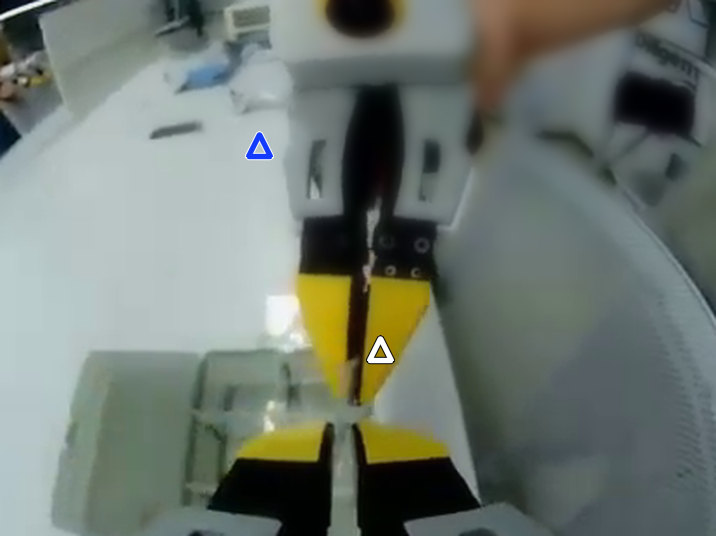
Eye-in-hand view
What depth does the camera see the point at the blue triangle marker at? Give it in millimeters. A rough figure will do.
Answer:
574
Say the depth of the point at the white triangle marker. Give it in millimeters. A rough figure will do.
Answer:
123
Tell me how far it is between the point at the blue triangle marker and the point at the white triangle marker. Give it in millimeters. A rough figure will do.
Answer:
535
